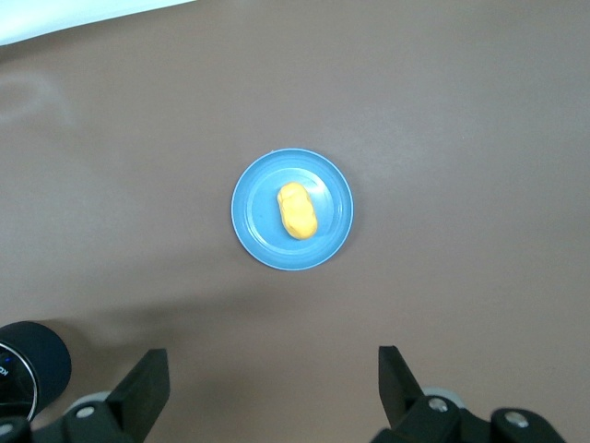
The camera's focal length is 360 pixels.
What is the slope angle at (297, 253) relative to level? approximately 16 degrees
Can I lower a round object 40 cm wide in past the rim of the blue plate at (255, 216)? nope
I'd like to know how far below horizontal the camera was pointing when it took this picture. approximately 85 degrees
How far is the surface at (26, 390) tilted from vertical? approximately 80 degrees
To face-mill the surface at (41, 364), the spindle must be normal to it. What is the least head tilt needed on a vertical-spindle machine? approximately 90 degrees
